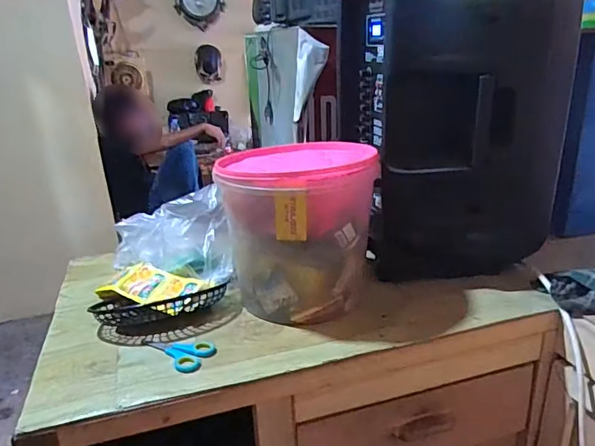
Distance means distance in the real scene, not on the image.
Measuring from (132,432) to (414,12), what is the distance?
694mm

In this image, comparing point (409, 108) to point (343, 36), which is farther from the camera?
point (343, 36)

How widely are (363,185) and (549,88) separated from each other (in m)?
0.33

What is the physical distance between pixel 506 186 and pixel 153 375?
0.62 meters

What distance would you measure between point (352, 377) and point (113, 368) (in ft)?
1.10

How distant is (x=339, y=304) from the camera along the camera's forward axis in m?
0.75

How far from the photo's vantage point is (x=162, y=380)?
0.64 m

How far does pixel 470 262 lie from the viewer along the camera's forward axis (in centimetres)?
86.6

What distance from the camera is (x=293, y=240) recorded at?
27.28 inches

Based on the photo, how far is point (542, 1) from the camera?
688mm

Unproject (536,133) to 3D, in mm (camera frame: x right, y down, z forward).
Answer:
(382, -142, 766)

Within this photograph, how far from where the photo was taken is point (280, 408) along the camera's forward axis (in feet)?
2.16

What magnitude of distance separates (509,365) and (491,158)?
33.7 centimetres

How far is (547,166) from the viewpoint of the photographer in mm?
789

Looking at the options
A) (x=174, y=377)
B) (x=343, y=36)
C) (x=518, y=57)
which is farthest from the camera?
(x=343, y=36)

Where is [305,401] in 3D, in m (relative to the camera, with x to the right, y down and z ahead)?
(0.012, 0.250, 0.670)

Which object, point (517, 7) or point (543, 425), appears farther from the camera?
point (543, 425)

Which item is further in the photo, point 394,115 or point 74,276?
point 74,276

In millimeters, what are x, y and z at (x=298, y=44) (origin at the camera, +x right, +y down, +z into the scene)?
(3, -476, 1283)

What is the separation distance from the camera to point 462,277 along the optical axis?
880mm

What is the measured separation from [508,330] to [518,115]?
1.107 ft

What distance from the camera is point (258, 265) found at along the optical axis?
748 mm

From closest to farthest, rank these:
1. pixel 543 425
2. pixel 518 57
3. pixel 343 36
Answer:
pixel 518 57, pixel 543 425, pixel 343 36
